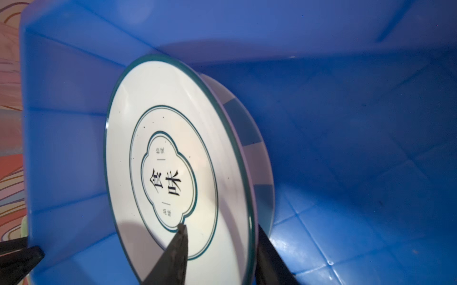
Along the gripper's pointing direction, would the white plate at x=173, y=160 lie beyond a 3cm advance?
Yes
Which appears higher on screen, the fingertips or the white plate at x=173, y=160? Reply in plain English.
In the frame, the white plate at x=173, y=160 appears higher than the fingertips.
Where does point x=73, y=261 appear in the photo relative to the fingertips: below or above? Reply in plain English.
Point x=73, y=261 appears below the fingertips in the photo.
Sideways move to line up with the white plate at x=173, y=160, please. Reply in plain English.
To be in line with the white plate at x=173, y=160, the fingertips should slide 1.5in to the left.
